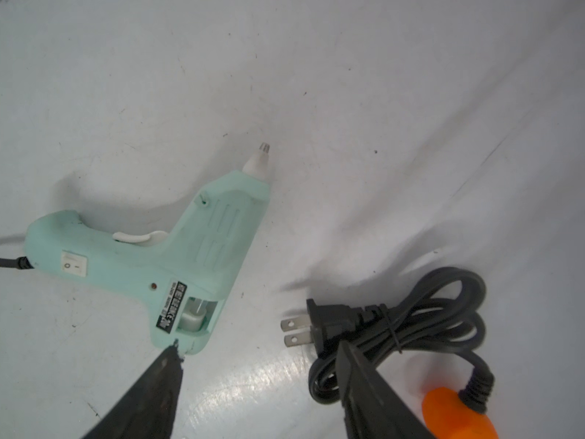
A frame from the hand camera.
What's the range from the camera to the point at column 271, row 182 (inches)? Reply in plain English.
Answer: In this image, the depth of the point at column 271, row 182 is roughly 5.3 inches.
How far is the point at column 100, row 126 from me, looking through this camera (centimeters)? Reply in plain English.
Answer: Seen from the camera, the point at column 100, row 126 lies at a depth of 12.9 centimeters.
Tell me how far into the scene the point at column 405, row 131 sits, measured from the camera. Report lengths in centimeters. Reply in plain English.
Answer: The camera is separated from the point at column 405, row 131 by 13.5 centimeters.
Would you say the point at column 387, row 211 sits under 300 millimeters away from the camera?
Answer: yes
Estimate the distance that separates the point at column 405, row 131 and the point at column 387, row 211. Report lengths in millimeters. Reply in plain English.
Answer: The real-world distance between the point at column 405, row 131 and the point at column 387, row 211 is approximately 39 millimeters.
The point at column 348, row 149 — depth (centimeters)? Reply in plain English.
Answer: The distance from the camera to the point at column 348, row 149 is 13.5 centimeters.
